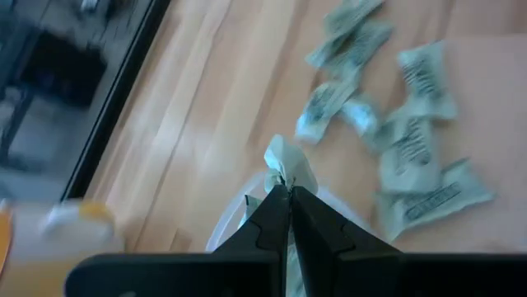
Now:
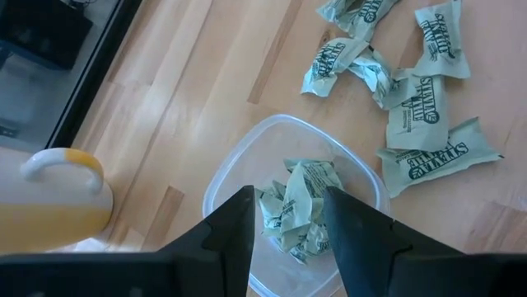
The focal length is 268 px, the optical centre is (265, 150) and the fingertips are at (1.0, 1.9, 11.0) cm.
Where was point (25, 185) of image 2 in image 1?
[42, 242]
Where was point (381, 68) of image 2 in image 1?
[370, 110]
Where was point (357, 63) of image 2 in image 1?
[347, 105]
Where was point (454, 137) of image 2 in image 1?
[445, 177]
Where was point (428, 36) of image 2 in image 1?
[412, 78]
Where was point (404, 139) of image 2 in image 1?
[398, 180]
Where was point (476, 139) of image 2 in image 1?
[468, 179]
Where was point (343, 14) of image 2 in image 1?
[332, 57]
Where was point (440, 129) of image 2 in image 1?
[432, 169]
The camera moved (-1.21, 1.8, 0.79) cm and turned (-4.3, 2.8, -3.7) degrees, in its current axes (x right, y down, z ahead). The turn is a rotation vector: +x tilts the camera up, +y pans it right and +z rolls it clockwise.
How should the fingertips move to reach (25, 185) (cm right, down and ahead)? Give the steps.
In image 1: (42, 242)
Lens distortion: small
With the camera's turn undone = (42, 242) rotated by (4.3, -2.8, 3.7) degrees = (19, 208)
Parallax in y = 208 - 185 = 23 px
Pixels from centre = 208 - 150 = 58 px
Depth = (focal length * move down - pixels from centre * move ahead) / parallax = (268 * 1.8 - 58 * 0.79) / 23 = (482.4 - 45.82) / 23 = 436.58 / 23 = 19.0 cm
Right of the camera: about -17.3 cm
Down from the camera: about 2.5 cm
Offset = (right, down, depth) - fingertips = (-17.3, 2.5, 19.0) - (1.0, 1.9, 11.0) = (-18.3, 0.6, 8.0) cm
Between the fingers? no
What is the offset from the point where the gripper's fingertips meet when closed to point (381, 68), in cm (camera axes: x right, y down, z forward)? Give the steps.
In image 1: (370, 110)
Lens distortion: small
With the camera's turn undone = (370, 110) rotated by (4.3, -2.8, 3.7) degrees = (359, 97)
Parallax in y = 97 - 68 = 29 px
Pixels from centre = 97 - 150 = -53 px
Depth = (focal length * move down - pixels from centre * move ahead) / parallax = (268 * 1.8 - (-53) * 0.79) / 29 = (482.4 - (-41.87)) / 29 = 524.27 / 29 = 18.1 cm
Right of the camera = (x - centre x) * depth / focal length = (381 - 265) * 18.1 / 268 = 7.8 cm
Down from the camera = (y - centre y) * depth / focal length = (68 - 150) * 18.1 / 268 = -5.5 cm
Offset = (right, down, depth) - fingertips = (7.8, -5.5, 18.1) - (1.0, 1.9, 11.0) = (6.8, -7.4, 7.1) cm
Between the fingers? no
